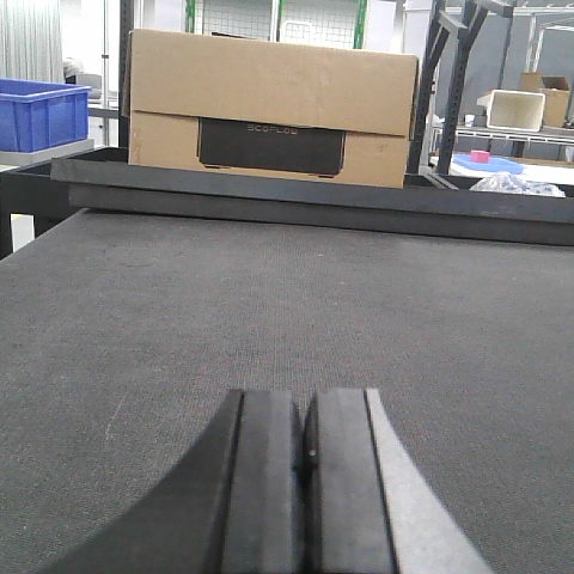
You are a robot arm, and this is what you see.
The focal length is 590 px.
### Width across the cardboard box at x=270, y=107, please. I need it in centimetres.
roughly 21.6 centimetres

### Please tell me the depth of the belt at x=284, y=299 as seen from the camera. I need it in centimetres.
It's 65.9 centimetres away.

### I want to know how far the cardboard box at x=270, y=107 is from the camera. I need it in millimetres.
Looks like 948 millimetres.

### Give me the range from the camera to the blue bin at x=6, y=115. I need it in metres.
That's 1.481 metres.

